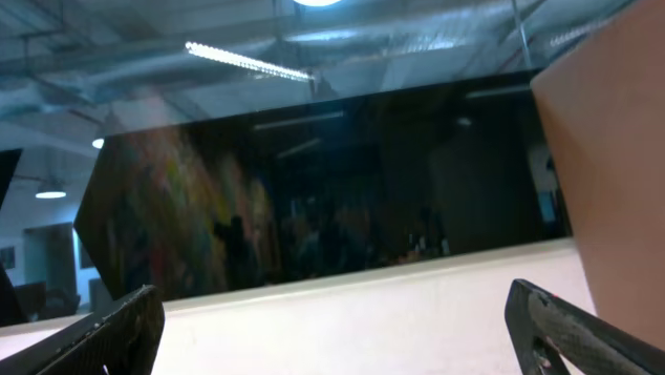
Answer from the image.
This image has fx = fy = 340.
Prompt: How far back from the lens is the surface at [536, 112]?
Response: 0.846 m

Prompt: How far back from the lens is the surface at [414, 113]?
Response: 0.845 m

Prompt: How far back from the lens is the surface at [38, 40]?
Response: 2.233 m

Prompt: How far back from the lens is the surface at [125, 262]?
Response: 0.799 m

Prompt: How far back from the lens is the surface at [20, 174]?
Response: 0.831 m

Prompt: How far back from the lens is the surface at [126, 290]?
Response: 0.793 m

